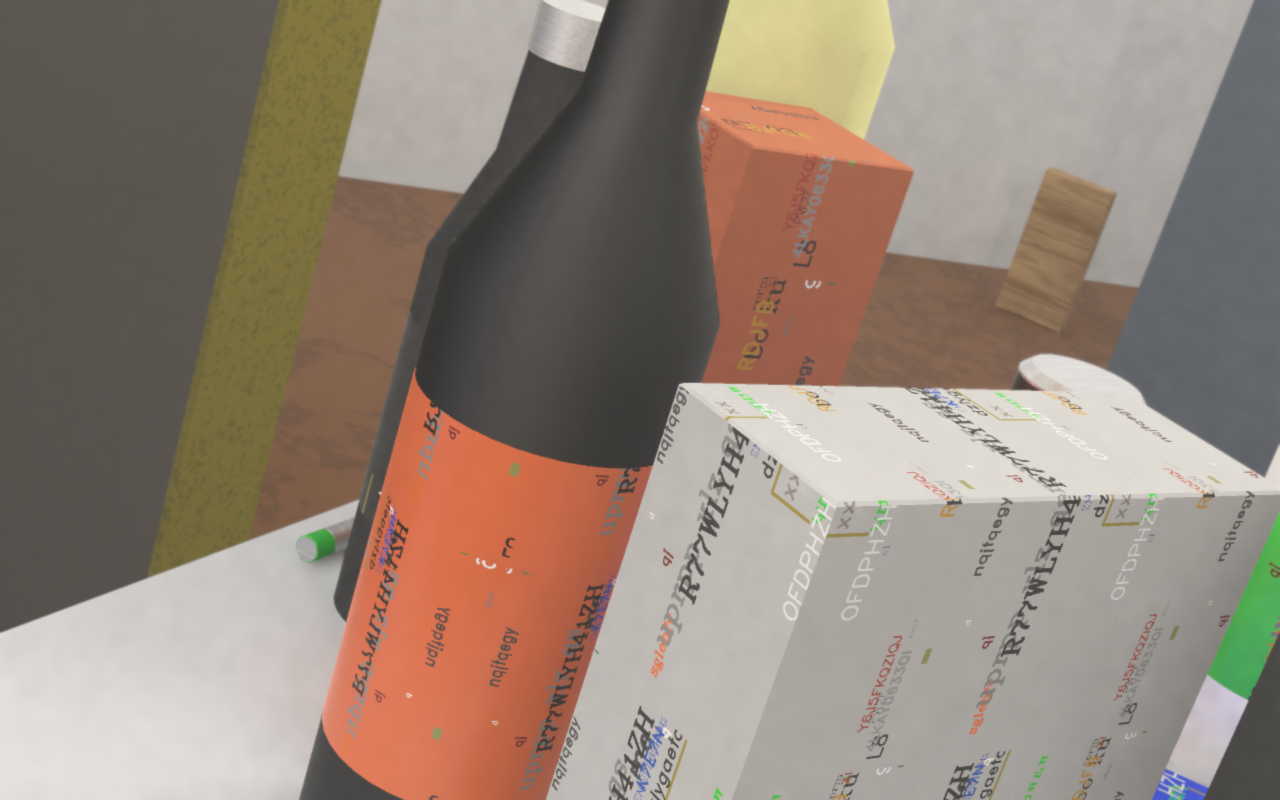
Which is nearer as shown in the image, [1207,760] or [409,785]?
[409,785]

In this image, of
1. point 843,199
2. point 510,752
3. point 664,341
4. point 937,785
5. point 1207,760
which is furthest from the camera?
point 1207,760

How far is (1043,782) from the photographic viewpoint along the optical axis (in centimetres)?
50.9

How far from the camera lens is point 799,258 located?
2.246 feet

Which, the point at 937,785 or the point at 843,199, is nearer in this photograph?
the point at 937,785

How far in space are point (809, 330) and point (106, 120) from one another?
48.0 cm

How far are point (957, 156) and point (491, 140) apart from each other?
3.453 ft

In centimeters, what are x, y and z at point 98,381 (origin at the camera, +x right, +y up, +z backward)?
(-29.9, 1.0, -111.2)

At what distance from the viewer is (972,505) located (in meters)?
0.441

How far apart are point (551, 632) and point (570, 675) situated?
18 mm

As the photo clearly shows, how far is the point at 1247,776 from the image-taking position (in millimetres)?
526

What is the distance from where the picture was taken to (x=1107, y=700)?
509 millimetres

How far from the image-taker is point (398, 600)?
54.5 cm

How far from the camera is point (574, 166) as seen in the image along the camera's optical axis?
511mm

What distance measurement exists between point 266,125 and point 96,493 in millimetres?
629

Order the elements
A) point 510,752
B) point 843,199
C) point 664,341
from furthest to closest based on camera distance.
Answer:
point 843,199 > point 510,752 > point 664,341

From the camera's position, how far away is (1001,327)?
391.8cm

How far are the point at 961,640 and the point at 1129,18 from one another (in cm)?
396.0

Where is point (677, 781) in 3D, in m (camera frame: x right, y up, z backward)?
(0.008, -0.086, -0.455)

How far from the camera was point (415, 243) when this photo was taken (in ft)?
10.967

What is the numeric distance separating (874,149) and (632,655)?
29.0 centimetres

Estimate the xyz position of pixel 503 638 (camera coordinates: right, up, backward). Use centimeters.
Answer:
(-3.6, -6.4, -53.8)
